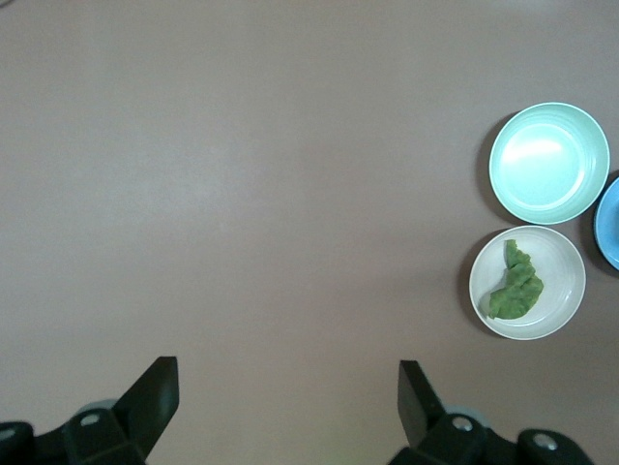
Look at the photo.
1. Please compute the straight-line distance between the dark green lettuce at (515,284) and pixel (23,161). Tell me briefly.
About 86.3 cm.
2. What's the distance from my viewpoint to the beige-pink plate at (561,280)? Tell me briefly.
Estimated at 64.7 cm.
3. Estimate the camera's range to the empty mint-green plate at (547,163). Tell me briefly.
63.2 cm from the camera.
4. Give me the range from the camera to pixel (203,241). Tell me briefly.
About 64.6 cm.
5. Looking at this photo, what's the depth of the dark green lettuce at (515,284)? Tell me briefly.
63.4 cm.
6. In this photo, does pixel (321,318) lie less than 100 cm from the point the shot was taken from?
yep
